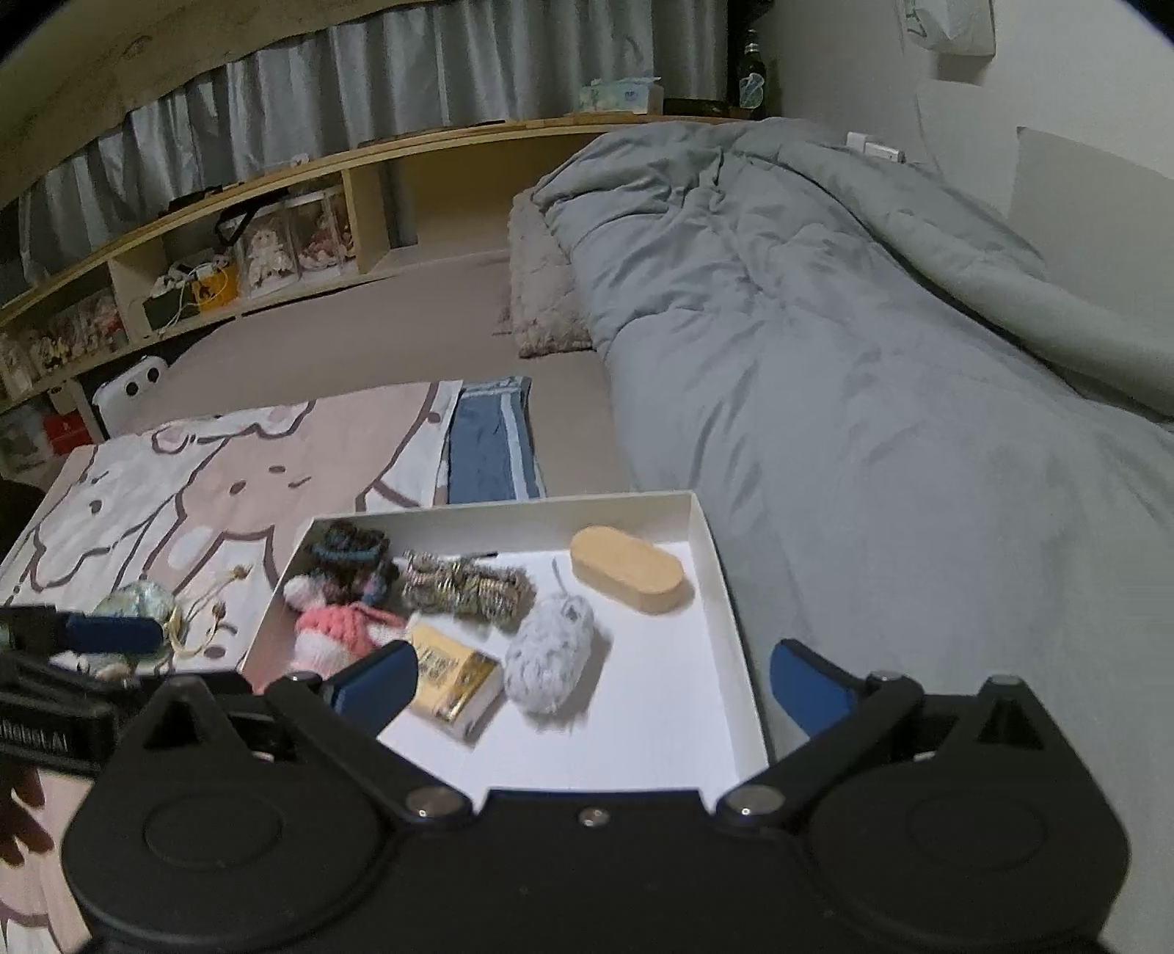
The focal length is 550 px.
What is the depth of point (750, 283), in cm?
55.9
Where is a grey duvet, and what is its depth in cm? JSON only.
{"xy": [833, 349], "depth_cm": 39.1}
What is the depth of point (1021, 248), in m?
0.489
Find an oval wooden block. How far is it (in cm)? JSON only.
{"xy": [617, 564], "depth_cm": 39.6}
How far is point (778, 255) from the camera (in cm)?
53.7
